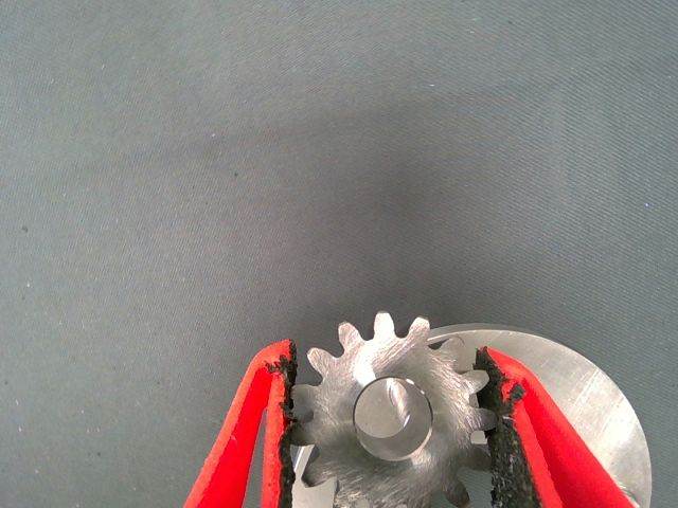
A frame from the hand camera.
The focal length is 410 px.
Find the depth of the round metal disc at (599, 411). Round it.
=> approx. 15 centimeters
